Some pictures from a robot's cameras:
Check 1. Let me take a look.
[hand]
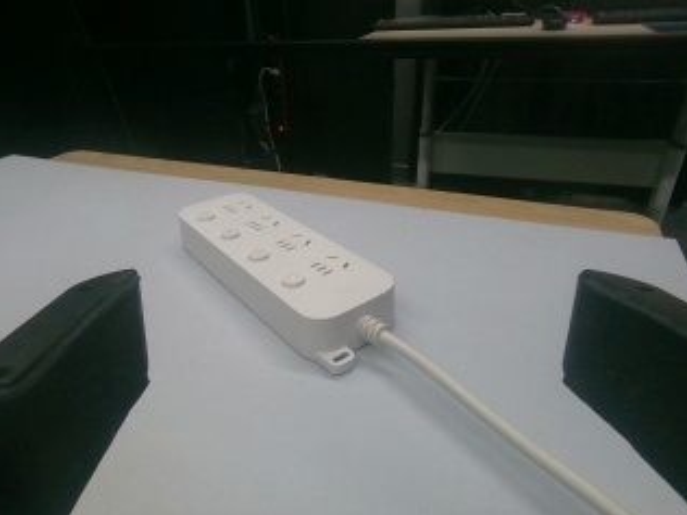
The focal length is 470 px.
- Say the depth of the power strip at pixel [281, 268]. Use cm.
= 30.4
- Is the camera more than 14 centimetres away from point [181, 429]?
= Yes
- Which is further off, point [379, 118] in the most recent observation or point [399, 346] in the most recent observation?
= point [379, 118] in the most recent observation
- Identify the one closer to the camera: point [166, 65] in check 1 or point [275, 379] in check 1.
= point [275, 379] in check 1
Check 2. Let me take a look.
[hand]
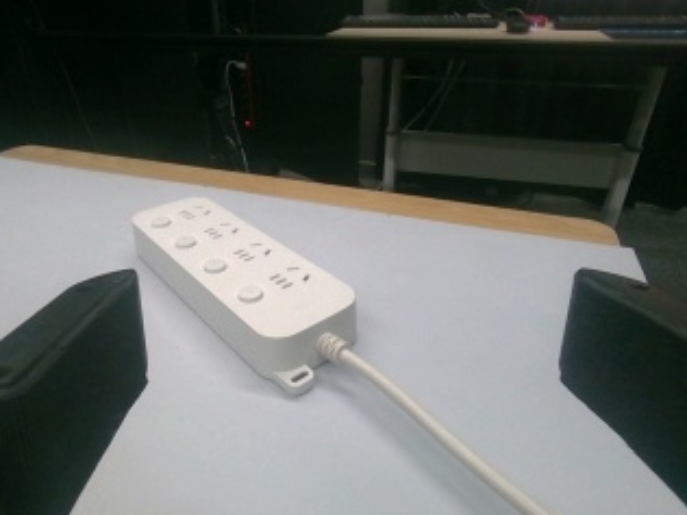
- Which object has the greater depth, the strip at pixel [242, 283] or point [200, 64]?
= point [200, 64]
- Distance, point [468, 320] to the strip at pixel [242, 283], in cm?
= 14.6
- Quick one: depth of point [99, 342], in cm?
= 7.2
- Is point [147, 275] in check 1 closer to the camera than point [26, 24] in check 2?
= Yes
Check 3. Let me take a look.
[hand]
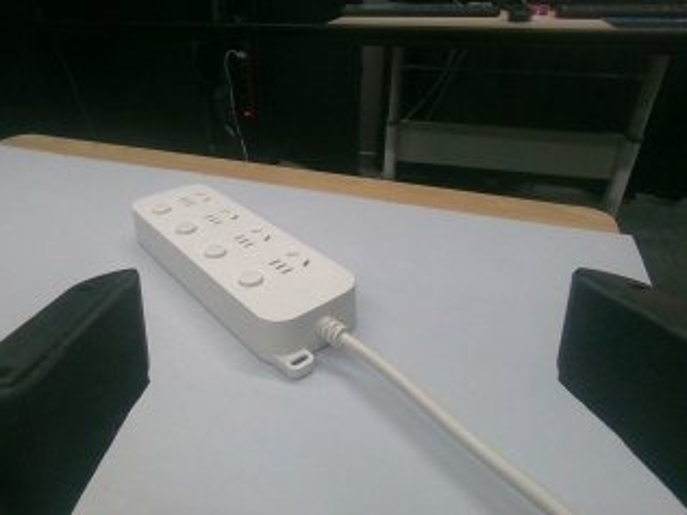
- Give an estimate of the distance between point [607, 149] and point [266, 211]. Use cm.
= 161.1
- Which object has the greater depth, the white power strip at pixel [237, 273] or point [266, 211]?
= point [266, 211]
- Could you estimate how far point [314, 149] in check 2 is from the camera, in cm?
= 218.9
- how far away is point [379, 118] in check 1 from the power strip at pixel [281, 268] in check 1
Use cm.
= 190.4
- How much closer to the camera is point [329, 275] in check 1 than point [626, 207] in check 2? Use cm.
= 191.9
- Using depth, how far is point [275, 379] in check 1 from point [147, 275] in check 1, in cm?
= 15.9
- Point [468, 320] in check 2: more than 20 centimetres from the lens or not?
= Yes
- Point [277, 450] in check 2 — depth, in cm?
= 21.8
